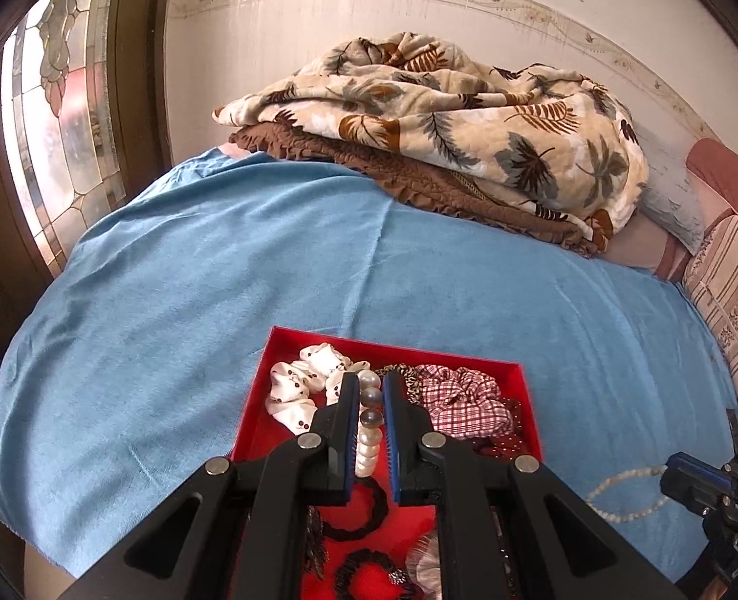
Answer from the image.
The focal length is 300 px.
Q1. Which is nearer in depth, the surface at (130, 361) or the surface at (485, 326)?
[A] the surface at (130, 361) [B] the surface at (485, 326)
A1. A

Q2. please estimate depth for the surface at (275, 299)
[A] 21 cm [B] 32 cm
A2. B

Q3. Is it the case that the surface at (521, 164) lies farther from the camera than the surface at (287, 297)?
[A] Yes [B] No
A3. A

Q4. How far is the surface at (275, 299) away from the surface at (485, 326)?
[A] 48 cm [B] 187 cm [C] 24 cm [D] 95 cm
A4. C

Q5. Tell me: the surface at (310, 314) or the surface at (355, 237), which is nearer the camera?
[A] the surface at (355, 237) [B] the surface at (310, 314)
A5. B

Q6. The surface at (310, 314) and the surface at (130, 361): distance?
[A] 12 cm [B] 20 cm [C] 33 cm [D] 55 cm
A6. B

